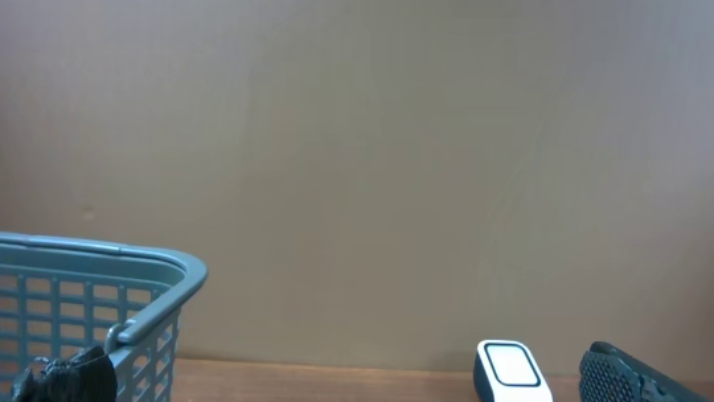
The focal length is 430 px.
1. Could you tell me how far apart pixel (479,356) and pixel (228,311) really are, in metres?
0.42 m.
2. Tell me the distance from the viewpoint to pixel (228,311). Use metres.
0.71 m.
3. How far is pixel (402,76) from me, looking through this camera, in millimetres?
646 mm.
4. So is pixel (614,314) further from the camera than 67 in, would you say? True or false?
False.
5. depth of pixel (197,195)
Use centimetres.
67 cm.
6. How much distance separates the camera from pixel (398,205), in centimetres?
69 cm.
